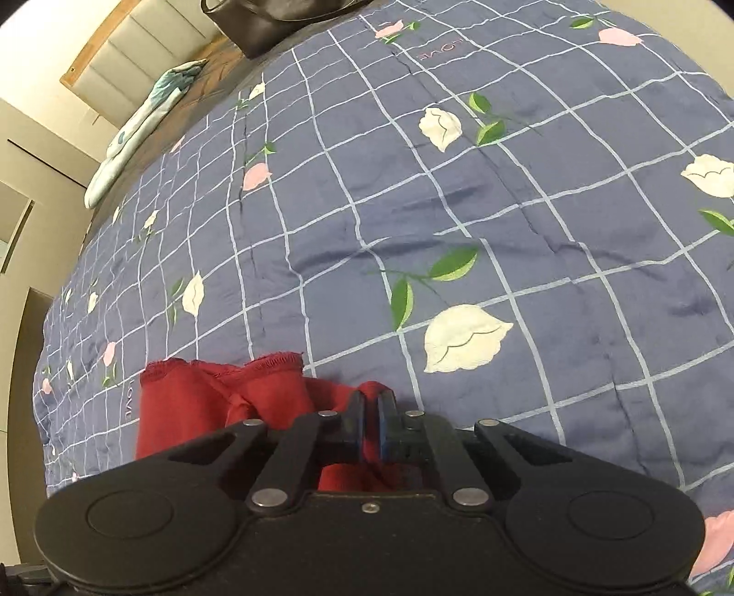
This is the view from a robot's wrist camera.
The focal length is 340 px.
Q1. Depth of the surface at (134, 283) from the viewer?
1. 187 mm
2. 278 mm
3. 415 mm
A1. 3. 415 mm

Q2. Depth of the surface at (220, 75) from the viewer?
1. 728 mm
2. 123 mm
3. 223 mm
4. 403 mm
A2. 1. 728 mm

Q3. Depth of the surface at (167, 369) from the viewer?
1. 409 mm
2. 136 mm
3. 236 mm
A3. 3. 236 mm

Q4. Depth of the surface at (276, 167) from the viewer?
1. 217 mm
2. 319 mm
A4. 2. 319 mm

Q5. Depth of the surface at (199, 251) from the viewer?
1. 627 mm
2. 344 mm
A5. 2. 344 mm

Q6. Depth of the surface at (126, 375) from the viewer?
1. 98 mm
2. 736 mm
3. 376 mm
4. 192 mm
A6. 3. 376 mm

